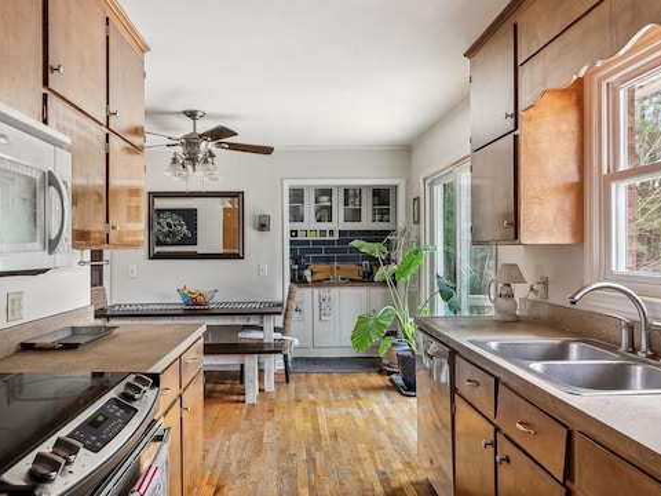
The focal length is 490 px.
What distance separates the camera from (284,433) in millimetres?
3344

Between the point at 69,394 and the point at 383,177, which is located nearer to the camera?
the point at 69,394

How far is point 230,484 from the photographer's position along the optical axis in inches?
104

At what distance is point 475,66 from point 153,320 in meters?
3.25

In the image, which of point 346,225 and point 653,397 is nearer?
point 653,397

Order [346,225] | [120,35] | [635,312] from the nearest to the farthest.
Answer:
1. [635,312]
2. [120,35]
3. [346,225]

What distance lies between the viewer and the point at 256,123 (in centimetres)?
429

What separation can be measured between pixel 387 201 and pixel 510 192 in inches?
152

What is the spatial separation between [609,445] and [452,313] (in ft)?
9.29

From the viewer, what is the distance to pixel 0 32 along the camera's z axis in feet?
4.48

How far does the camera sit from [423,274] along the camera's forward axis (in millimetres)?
4933

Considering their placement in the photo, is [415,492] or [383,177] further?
[383,177]

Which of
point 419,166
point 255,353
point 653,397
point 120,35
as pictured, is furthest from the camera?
point 419,166

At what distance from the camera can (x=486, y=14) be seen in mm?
2383

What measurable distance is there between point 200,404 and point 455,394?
3.99 ft

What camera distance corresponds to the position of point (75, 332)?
215 centimetres

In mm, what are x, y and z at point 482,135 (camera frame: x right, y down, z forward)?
(790, -585, 2592)

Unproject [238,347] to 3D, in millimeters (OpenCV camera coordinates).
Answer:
(-774, 841, 4096)

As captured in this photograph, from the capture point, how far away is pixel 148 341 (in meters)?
2.05

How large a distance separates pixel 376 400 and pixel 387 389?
34 centimetres

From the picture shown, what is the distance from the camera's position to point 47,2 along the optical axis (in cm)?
165

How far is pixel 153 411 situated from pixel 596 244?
1.90m

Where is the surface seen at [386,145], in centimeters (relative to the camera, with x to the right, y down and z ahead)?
(60, -110, 530)
